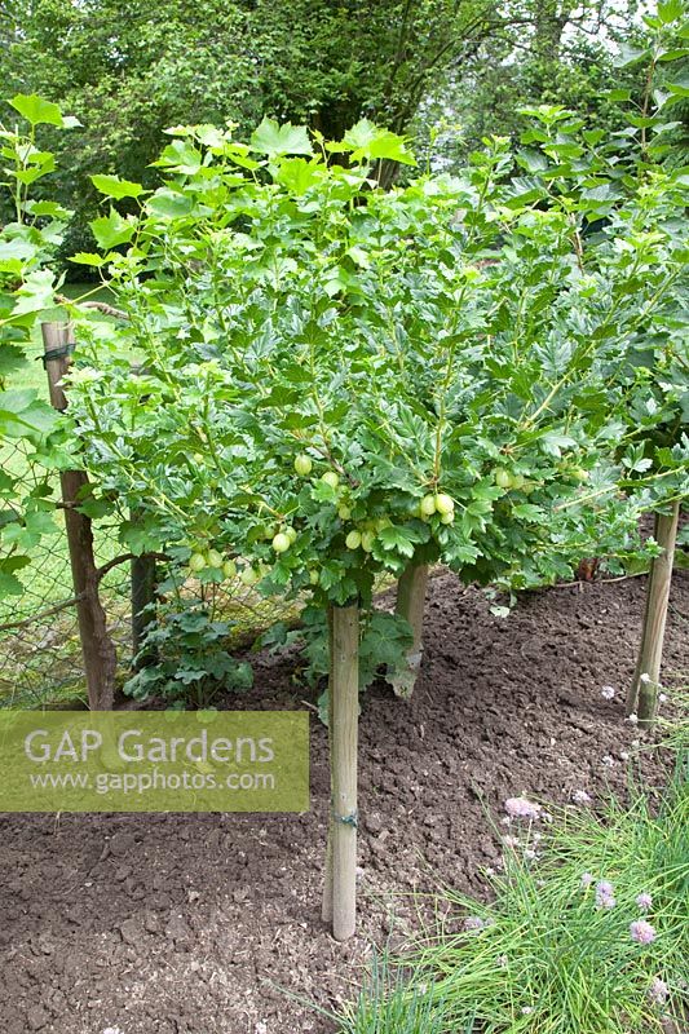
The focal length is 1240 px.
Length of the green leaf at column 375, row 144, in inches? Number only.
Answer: 5.7
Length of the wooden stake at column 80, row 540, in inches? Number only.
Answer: 43.0
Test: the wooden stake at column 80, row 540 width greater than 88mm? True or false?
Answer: False
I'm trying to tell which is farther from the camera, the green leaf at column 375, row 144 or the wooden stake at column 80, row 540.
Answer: wooden stake
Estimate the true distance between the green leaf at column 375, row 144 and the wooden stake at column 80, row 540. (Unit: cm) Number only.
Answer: 157.8
